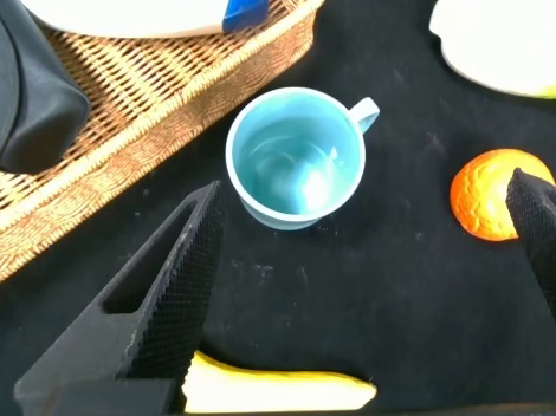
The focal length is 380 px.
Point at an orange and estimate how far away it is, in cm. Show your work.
Location: (483, 177)
Endpoints: (468, 231), (524, 152)
Size in the image = sqrt((524 - 468)^2 + (231 - 152)^2) = 97 px
True size ≈ 7.2 cm
Distance = focal length * true size / size in the image = 380 * 7.2 / 97 = 28.2 cm
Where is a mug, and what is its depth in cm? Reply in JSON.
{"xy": [293, 149], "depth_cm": 29.8}
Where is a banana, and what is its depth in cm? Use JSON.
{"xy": [226, 388], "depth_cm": 24.7}
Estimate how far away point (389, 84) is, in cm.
34.3
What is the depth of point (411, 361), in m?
0.30
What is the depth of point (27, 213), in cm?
21.2
